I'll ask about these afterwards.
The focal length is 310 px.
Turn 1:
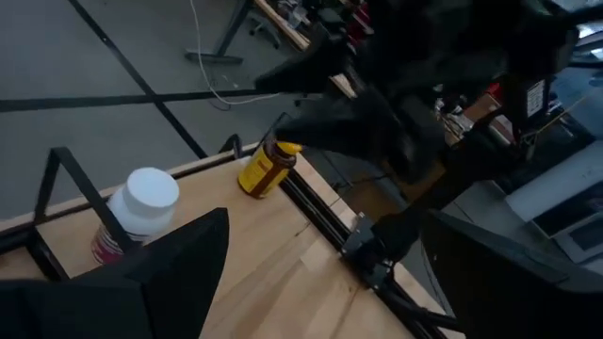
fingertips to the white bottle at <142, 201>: 24.8 cm
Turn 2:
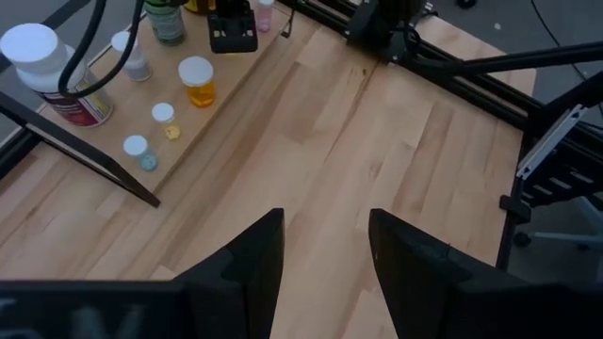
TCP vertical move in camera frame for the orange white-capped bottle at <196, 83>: Up
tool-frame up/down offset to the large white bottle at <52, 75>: Up 4.2 cm
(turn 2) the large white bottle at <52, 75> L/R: Left
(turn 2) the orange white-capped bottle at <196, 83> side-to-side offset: Left 15.4 cm
